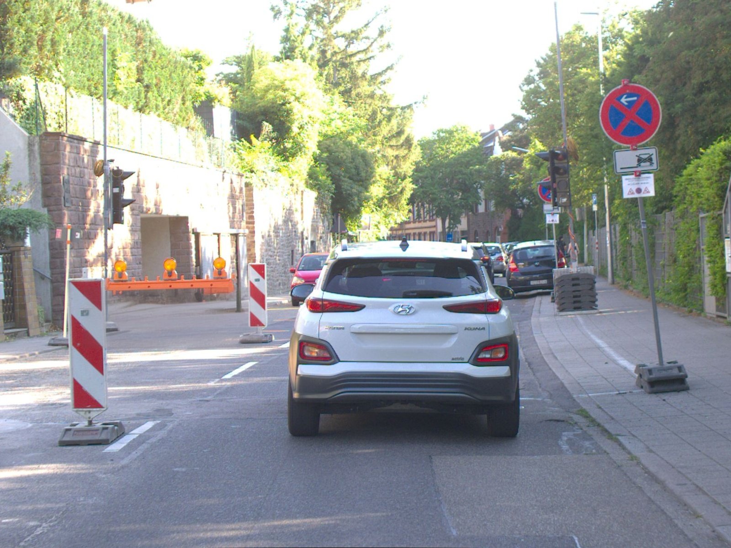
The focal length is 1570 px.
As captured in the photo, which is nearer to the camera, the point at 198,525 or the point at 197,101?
the point at 198,525

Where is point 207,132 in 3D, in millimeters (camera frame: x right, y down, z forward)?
(-4918, -4390, 48601)

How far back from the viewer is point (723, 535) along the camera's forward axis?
26.8 ft

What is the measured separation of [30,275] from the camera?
28290 millimetres

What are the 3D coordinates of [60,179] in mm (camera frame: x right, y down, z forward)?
(-5979, -1845, 30524)

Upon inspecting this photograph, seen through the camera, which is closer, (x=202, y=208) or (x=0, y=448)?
(x=0, y=448)

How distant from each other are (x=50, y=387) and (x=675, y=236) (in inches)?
789

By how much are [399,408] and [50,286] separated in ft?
66.1

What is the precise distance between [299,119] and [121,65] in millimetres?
18461

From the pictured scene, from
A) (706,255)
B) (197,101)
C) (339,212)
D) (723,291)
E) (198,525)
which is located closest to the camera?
(198,525)

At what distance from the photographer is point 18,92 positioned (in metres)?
31.7

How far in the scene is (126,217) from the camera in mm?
31732

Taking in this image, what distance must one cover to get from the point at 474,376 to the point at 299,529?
10.8ft

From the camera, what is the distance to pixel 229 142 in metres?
51.3

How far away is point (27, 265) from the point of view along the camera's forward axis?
28.3 meters

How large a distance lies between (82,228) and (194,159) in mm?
14841

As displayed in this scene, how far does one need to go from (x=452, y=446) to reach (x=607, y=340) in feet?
35.3

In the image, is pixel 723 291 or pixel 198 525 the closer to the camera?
pixel 198 525

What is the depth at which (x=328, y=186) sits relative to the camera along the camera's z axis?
64.5 meters

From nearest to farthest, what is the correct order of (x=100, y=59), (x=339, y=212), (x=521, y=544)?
(x=521, y=544), (x=100, y=59), (x=339, y=212)

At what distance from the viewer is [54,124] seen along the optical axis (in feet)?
106

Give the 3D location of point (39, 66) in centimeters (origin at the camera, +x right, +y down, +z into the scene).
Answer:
(-673, -425, 3218)

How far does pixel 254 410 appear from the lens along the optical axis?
14.5 meters
